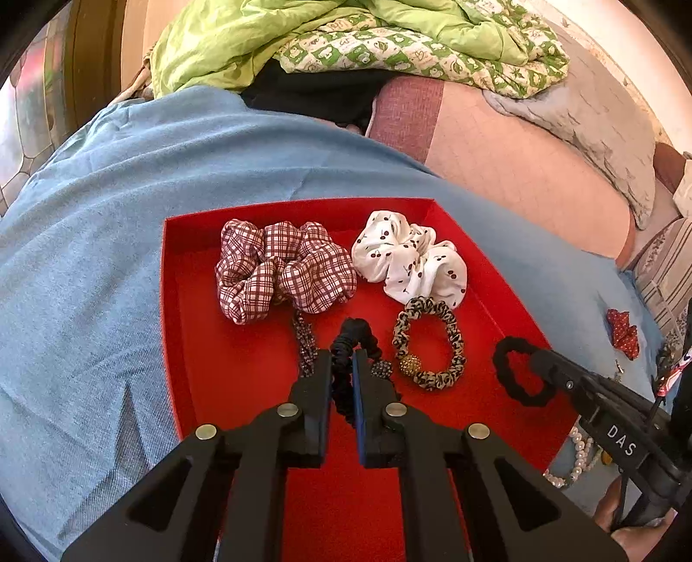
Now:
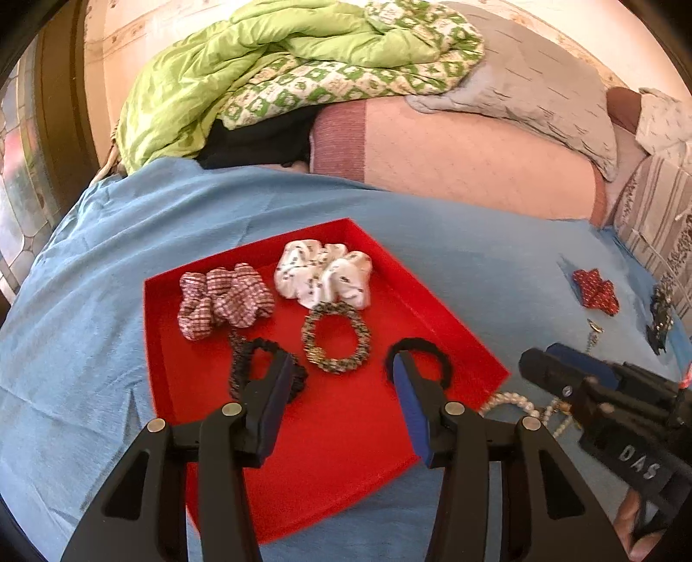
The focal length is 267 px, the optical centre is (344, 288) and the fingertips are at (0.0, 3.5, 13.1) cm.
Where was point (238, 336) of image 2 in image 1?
[304, 325]
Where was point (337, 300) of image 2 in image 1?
[433, 296]
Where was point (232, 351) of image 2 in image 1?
[298, 347]
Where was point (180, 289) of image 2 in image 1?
[218, 241]
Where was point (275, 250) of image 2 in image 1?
[347, 216]
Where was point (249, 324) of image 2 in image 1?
[321, 310]
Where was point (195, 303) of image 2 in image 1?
[246, 267]
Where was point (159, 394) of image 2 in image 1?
[180, 395]
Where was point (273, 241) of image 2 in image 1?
[346, 204]
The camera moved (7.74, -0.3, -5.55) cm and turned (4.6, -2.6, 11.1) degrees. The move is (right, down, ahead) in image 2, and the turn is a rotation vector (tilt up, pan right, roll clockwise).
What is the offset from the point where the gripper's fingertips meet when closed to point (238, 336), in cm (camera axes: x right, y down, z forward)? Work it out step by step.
In image 1: (304, 325)
Lens distortion: too large to triangulate
Estimated depth ≈ 20.8 cm
Right of the camera ≈ -8.8 cm
Down from the camera ≈ 4.0 cm
From the fingertips = (right, down, depth) - fingertips = (-8.8, 4.0, 20.8) - (0.0, 3.5, 13.1) = (-8.8, 0.5, 7.7) cm
Would the fingertips close on that exact spot? no
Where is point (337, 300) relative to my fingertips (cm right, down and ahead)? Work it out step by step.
In image 1: (433, 296)
Lens distortion: small
With the camera's turn undone = (433, 296) rotated by (-4.6, 2.6, -11.1) degrees = (449, 299)
Shift in x = 449 - 337 = 112 px
Pixels from centre = 449 - 344 = 105 px
Depth = (focal length × move right - pixels from centre × move ahead) / shift = (267 × 7.74 - 105 × (-5.55)) / 112 = (2066.58 - (-582.75)) / 112 = 2649.33 / 112 = 23.7 cm
Right of the camera = (x - centre x) × depth / focal length = (337 - 344) × 23.7 / 267 = -0.6 cm
Down from the camera = (y - centre y) × depth / focal length = (300 - 288) × 23.7 / 267 = 1.1 cm
From the fingertips = (right, down, depth) - fingertips = (-0.6, 1.1, 23.7) - (0.0, 3.5, 13.1) = (-0.6, -2.4, 10.6) cm
Would the fingertips close on that exact spot? no
